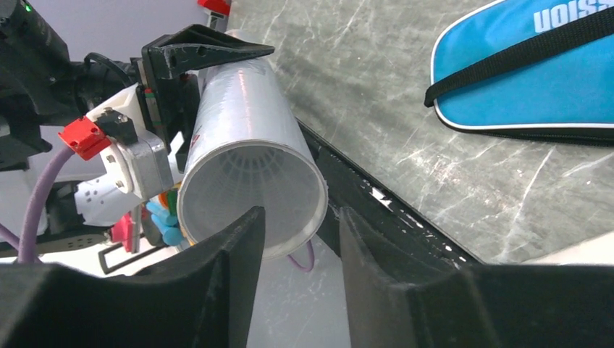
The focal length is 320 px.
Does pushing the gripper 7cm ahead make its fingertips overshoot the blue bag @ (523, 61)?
No.
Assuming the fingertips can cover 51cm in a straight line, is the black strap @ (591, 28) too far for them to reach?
No.
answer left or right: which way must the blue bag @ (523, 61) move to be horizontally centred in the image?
Left.
